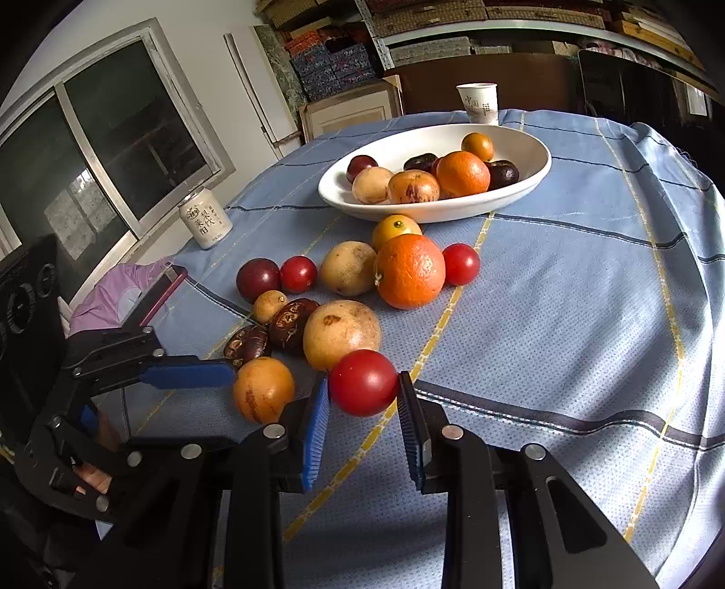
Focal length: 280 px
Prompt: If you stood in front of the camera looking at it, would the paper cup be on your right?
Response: no

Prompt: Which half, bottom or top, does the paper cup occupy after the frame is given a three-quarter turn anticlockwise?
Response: bottom

